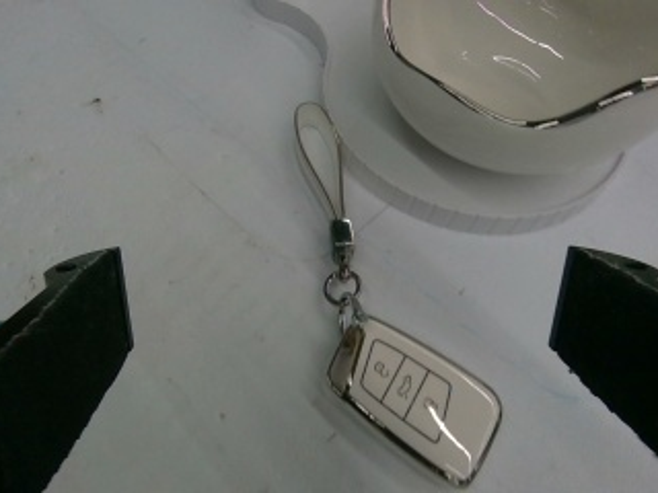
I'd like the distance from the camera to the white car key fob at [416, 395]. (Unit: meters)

~0.169 m.

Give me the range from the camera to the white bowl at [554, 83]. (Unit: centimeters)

~23.7 cm.

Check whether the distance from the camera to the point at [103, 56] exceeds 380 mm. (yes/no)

No.

